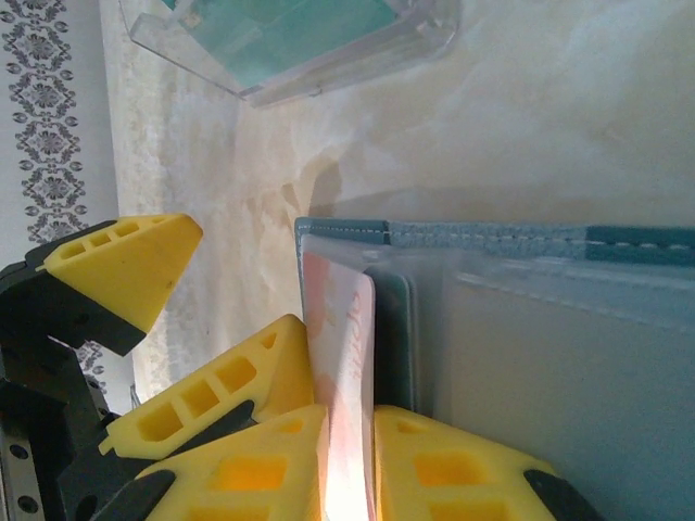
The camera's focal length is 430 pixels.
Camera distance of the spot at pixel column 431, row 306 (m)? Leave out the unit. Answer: 0.096
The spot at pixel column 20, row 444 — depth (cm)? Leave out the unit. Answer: 13.0
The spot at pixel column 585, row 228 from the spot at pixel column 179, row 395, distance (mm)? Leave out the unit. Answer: 108
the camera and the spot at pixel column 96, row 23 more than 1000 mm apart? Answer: No
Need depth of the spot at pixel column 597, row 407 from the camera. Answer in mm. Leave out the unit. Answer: 68
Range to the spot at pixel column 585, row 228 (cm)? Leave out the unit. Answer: 7.0
